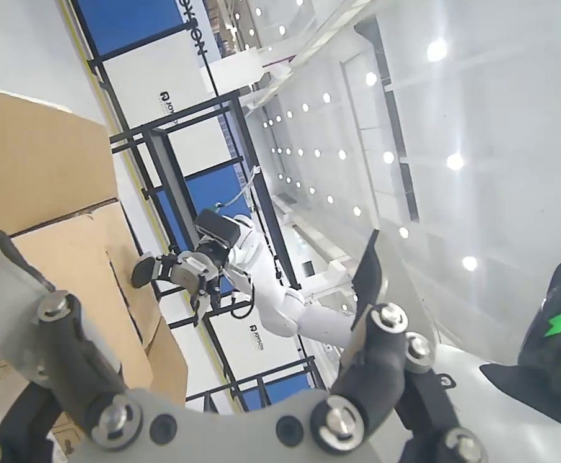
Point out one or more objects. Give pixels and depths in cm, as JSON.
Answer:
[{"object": "box", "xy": [53, 179], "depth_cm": 26.9}]

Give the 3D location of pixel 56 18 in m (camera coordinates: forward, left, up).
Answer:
(2.129, 1.903, 1.847)

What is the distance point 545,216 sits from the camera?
167.52 inches

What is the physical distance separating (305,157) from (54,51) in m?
5.403

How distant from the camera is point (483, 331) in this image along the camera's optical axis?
5255 mm

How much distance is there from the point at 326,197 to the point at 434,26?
12.059ft

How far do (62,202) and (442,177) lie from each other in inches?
219.11

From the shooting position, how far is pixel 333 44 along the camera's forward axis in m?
5.315

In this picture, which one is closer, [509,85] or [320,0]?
[509,85]

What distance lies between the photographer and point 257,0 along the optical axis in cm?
559.4

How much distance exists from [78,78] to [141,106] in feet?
2.090

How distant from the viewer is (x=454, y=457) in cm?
7.2

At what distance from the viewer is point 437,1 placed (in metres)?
4.171

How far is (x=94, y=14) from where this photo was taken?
2463mm

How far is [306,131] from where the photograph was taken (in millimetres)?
6654

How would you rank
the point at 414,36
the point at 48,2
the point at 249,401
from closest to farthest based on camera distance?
the point at 48,2
the point at 249,401
the point at 414,36

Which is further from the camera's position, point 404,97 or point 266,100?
point 266,100

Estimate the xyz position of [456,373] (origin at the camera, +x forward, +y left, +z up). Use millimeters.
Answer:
(525, -283, -229)
